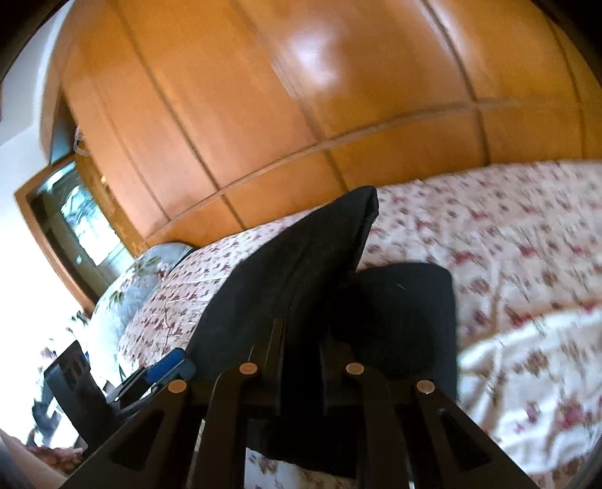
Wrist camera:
Point to the pale blue floral pillow.
(124, 286)
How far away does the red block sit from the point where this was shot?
This image doesn't seem to have a red block in it.
